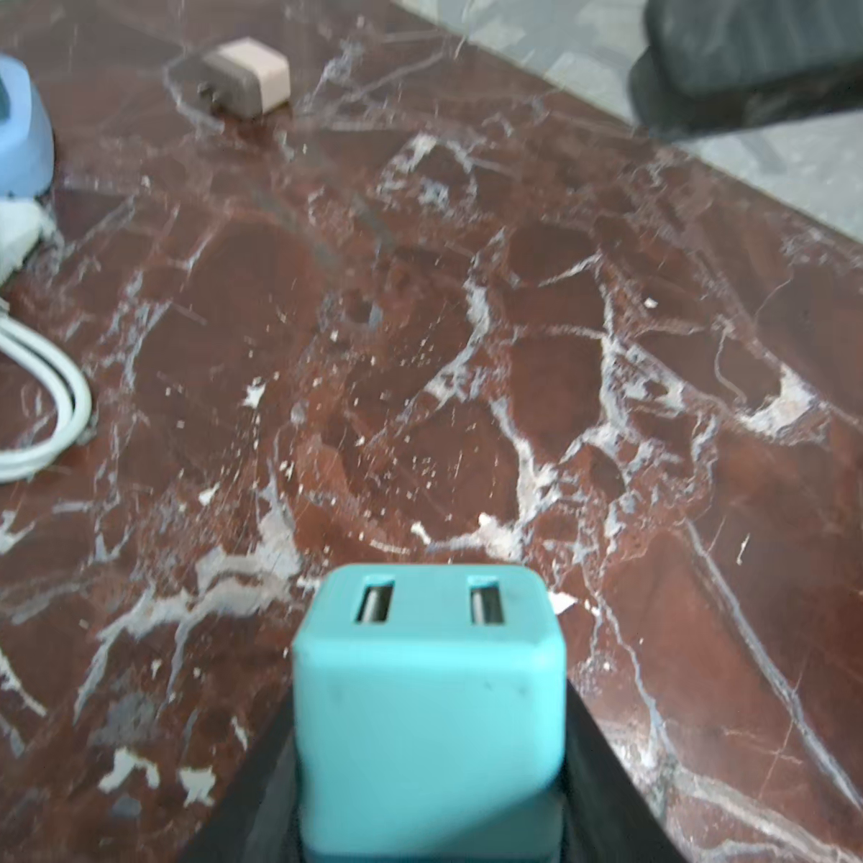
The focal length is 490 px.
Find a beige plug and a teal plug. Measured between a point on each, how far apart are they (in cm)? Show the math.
Beige plug: at (247, 85), depth ≈ 32.4 cm
Teal plug: at (429, 651), depth ≈ 6.8 cm
Difference across the image ≈ 27.5 cm
Depth difference = 32.4 - 6.8 = 25.6 cm
Total distance = √(difference across the image² + depth difference²) = √(27.5² + 25.6²) = 37.6 cm
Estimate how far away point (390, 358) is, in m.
0.254
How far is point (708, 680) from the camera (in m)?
0.195
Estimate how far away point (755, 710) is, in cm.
19.2
